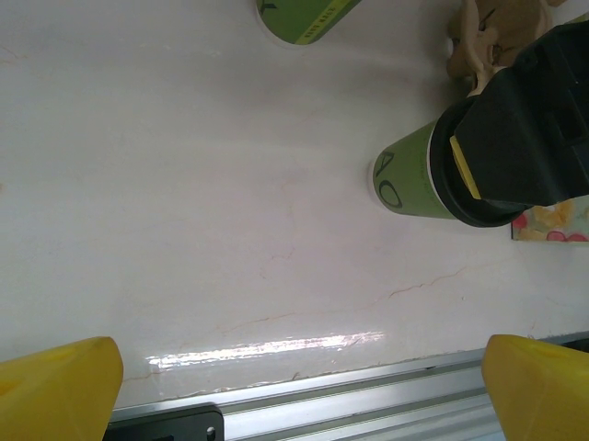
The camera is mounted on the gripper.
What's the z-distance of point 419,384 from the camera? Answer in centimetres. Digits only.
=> 34.9
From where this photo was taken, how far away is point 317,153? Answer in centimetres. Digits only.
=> 31.7
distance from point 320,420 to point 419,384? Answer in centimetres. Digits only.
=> 10.5
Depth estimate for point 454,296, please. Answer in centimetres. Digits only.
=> 36.4
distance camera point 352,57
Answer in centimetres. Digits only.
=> 33.1
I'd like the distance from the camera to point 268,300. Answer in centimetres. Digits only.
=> 29.9
